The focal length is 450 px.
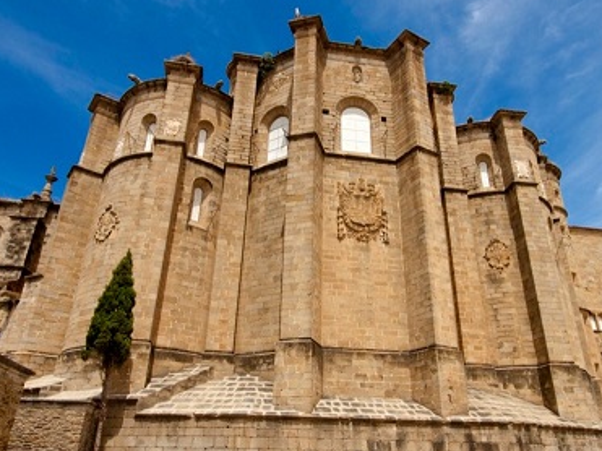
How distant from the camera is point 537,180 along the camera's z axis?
18.9m

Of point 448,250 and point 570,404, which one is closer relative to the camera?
point 570,404

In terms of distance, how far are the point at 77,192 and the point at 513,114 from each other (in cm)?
1854

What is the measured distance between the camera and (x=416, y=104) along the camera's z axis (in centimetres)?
1728

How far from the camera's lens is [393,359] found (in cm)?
1415

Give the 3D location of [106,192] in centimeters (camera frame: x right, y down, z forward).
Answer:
(-724, -127, 1735)

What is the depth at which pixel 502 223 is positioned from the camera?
59.0ft

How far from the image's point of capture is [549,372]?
48.5 ft

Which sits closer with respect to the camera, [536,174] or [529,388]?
[529,388]

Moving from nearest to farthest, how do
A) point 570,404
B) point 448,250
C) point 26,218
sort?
point 570,404, point 448,250, point 26,218

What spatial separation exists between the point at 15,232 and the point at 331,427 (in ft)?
55.0

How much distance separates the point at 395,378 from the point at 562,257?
11.2m

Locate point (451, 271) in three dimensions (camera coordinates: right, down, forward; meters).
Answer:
(5.63, 1.69, 16.59)

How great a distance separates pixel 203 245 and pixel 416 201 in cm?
768

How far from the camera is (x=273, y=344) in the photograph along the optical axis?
1419 centimetres

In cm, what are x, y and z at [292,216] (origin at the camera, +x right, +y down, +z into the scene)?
(-22, -31, 1468)

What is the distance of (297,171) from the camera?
50.8ft

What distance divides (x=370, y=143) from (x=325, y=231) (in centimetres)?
450

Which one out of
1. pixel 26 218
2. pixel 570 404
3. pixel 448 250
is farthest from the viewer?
pixel 26 218

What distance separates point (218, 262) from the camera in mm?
15905

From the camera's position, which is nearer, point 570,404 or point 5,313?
point 570,404

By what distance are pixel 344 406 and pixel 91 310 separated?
855 cm

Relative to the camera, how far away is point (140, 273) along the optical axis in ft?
47.6
